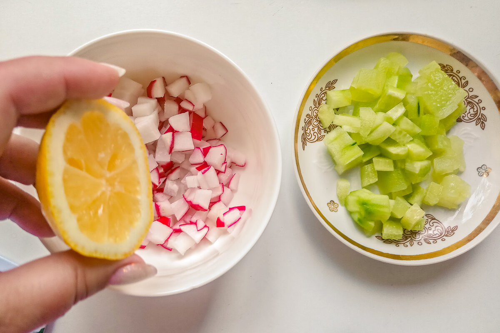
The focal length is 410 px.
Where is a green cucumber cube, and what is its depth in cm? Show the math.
Pixel: (453, 192)
Edges: (445, 207), (460, 178)
Span in the image = √((460 - 445)² + (207 - 178)²) = 33 px
True span ≈ 2.1 cm
Depth = focal length × true span / span in the image = 410 × 2.1 / 33 = 26.1 cm
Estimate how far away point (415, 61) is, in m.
0.279
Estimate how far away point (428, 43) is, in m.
0.268
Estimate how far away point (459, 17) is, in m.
0.282
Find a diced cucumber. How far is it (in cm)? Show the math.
Pixel: (392, 181)
Edges: (376, 183), (407, 179)
Span in the image = √((407 - 376)² + (183 - 179)²) = 31 px
True span ≈ 2.0 cm
Depth = focal length × true span / span in the image = 410 × 2.0 / 31 = 26.5 cm
